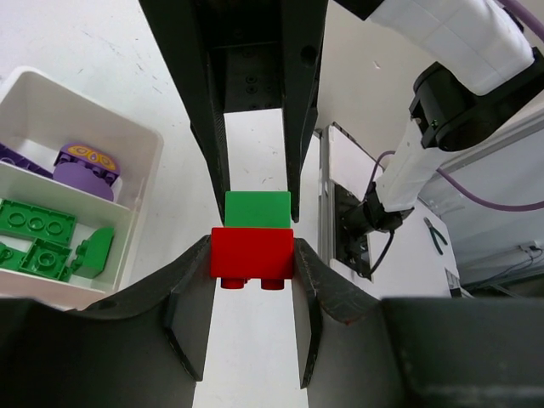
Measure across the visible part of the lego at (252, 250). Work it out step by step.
Real span: about 1.9 cm
Edges: (251, 278), (253, 228)
Span in pixels = sqrt((253 - 251)^2 + (278 - 228)^2) = 50 px
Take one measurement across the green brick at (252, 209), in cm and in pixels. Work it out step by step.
Real span: about 3.0 cm
Edges: (225, 209), (289, 209)
Span in pixels = 289 - 225 = 64 px
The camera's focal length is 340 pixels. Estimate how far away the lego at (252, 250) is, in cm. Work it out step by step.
Distance = focal length * real span / span in pixels = 340 * 1.9 / 50 = 12.9 cm
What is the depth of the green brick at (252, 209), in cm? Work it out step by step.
Distance = focal length * real span / span in pixels = 340 * 3.0 / 64 = 15.9 cm
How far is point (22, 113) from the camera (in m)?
0.33
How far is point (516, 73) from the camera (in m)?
0.31
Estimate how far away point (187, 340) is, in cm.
9.6
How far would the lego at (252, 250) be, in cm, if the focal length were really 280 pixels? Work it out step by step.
Distance = focal length * real span / span in pixels = 280 * 1.9 / 50 = 10.6 cm
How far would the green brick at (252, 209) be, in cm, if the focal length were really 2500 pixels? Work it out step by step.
Distance = focal length * real span / span in pixels = 2500 * 3.0 / 64 = 117.2 cm
